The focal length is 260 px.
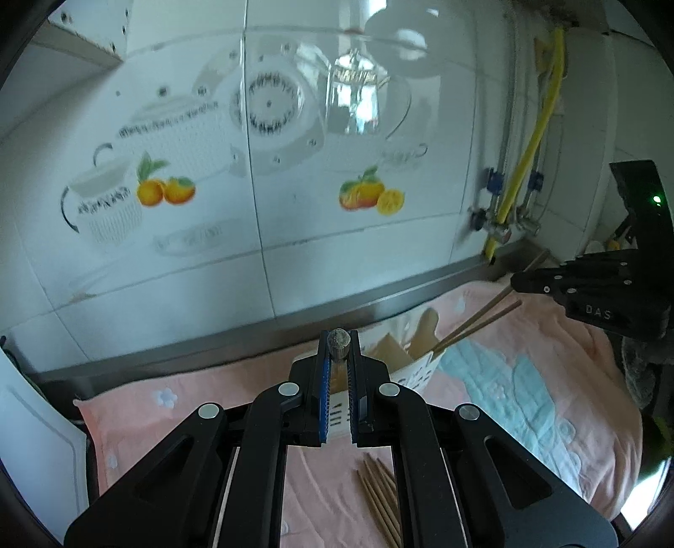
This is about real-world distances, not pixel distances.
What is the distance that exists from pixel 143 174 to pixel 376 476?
1.457 feet

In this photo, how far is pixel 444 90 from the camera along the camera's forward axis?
0.271 metres

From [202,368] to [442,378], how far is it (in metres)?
0.381

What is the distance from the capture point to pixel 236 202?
0.829ft

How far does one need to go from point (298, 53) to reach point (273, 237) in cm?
21.0

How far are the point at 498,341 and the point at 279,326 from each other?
42.5 centimetres

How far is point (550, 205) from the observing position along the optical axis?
47.8 cm

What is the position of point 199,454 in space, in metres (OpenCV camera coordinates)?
(-0.032, 0.042, 0.042)

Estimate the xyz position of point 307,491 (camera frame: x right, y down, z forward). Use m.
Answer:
(-0.041, 0.282, 0.244)

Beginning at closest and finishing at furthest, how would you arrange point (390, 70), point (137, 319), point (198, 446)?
1. point (198, 446)
2. point (390, 70)
3. point (137, 319)

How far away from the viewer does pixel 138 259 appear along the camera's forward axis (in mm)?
228

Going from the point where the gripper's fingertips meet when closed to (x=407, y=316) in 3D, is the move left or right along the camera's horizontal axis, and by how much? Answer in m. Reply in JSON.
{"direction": "right", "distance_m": 0.088}

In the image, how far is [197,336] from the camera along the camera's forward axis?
1.038 feet

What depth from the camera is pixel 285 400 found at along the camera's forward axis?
2.63 inches

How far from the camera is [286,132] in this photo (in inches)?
9.24

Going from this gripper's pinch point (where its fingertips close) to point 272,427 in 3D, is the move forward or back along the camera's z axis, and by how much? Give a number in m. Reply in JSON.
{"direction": "back", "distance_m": 0.076}

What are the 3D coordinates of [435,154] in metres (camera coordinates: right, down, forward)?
(0.136, -0.168, 0.324)

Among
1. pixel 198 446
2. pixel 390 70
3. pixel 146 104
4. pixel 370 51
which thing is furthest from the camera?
pixel 390 70

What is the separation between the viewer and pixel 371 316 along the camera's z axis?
408 mm

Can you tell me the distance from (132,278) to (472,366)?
54.1 centimetres

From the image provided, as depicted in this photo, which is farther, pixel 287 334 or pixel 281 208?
pixel 287 334

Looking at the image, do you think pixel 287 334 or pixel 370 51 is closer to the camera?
pixel 370 51

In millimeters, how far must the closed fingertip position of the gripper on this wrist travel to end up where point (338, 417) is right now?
200

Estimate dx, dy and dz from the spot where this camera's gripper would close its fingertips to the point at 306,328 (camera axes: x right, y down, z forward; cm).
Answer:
(-4.7, 4.5, 23.1)

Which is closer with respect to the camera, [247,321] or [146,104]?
[146,104]

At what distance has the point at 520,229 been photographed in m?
0.466

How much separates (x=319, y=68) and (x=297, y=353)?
35.9cm
